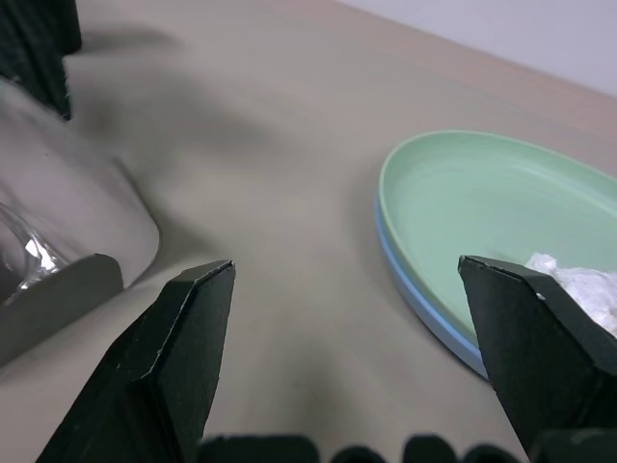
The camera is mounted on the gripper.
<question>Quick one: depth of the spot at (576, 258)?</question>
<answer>23.0 centimeters</answer>
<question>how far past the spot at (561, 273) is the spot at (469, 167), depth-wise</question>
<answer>5.0 centimeters</answer>
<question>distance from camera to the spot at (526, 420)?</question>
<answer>7.3 centimeters</answer>
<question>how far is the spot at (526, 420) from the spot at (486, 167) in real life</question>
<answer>22.2 centimeters</answer>
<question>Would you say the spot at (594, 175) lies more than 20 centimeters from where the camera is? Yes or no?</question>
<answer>yes</answer>
